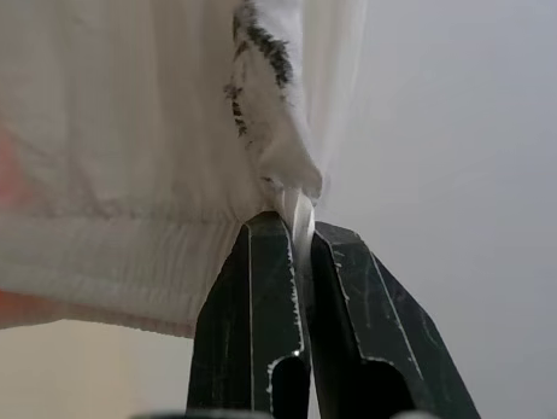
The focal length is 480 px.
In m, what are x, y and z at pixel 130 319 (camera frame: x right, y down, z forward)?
(-0.035, 0.026, 0.113)

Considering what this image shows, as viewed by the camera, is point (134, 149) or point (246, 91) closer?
point (246, 91)

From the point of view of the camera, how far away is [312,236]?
0.267ft

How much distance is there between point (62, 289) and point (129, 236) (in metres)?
0.022

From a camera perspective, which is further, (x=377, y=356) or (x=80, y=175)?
(x=80, y=175)

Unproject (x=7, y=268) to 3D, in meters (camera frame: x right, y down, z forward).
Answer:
(-0.075, 0.016, 0.129)

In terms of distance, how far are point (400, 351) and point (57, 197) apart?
4.28 inches

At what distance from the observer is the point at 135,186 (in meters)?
0.123

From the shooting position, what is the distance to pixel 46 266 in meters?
0.124

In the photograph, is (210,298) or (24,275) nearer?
(210,298)

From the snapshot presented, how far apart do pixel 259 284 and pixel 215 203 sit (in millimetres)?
43

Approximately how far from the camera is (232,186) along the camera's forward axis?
0.337 feet

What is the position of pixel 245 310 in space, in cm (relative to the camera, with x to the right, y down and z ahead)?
(-0.5, 1.4, 6.5)

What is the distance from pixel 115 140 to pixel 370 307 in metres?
0.090

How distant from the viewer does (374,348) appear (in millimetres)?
62

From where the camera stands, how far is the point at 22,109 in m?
0.143

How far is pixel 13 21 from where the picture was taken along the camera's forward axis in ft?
0.487

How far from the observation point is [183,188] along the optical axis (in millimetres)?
115

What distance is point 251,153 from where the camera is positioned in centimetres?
8.9

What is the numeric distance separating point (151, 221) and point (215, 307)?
0.057m
